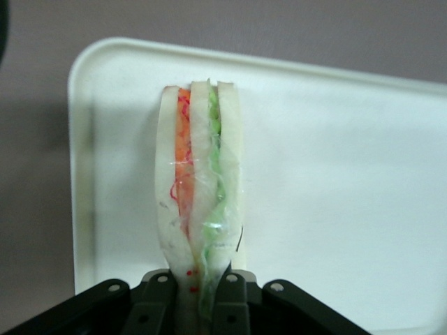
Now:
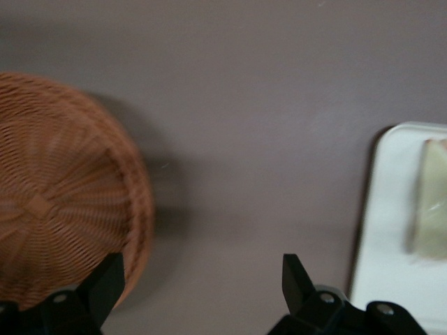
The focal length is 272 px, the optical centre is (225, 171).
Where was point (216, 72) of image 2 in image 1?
out of view
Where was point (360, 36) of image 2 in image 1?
out of view
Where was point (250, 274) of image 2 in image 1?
out of view
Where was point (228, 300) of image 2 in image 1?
out of view
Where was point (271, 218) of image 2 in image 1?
out of view
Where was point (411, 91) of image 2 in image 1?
out of view
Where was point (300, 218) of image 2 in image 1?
out of view
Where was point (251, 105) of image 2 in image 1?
out of view
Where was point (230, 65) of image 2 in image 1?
out of view
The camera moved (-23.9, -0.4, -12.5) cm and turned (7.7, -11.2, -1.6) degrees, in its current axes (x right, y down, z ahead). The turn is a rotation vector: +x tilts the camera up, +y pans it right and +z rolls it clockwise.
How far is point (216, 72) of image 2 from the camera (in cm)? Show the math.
Same point in image 1: out of view, so can't triangulate
Estimated depth ≈ 32.4 cm
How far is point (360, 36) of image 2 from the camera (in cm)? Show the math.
Same point in image 1: out of view, so can't triangulate
Estimated depth ≈ 31.7 cm
